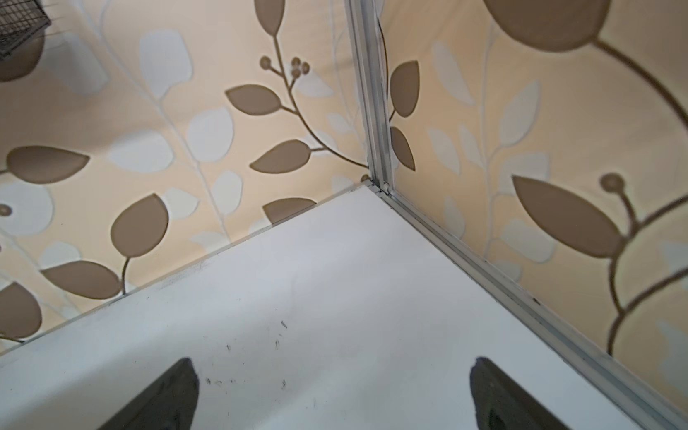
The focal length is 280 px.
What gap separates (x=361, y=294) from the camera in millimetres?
359

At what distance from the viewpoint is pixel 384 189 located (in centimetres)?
57.6

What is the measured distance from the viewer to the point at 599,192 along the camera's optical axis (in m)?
0.252

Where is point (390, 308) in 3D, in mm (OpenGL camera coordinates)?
(55, -105, -336)

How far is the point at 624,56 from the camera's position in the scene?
203 mm

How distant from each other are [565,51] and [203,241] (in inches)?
21.20

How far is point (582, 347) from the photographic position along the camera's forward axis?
0.308m

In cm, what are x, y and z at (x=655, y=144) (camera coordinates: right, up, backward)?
(22.1, 4.7, -20.7)

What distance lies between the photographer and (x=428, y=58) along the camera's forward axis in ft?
1.218

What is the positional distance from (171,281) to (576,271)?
55.1 cm

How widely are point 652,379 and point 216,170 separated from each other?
22.53 inches

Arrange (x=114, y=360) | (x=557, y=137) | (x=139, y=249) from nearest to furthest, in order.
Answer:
1. (x=557, y=137)
2. (x=114, y=360)
3. (x=139, y=249)

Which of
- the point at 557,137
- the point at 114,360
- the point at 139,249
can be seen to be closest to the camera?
the point at 557,137

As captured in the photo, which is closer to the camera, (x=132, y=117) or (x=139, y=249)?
(x=132, y=117)

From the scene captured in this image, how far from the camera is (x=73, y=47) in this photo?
319 millimetres

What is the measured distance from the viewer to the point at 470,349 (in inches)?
11.15

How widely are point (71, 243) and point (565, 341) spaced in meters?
0.672

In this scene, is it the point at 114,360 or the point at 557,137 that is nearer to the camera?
the point at 557,137

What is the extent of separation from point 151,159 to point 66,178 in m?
0.106

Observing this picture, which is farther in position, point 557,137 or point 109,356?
point 109,356

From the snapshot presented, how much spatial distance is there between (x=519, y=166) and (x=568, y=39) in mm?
118

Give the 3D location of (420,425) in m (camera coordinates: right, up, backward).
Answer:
(0.066, -0.171, -0.244)

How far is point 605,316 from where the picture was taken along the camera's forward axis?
0.289 metres
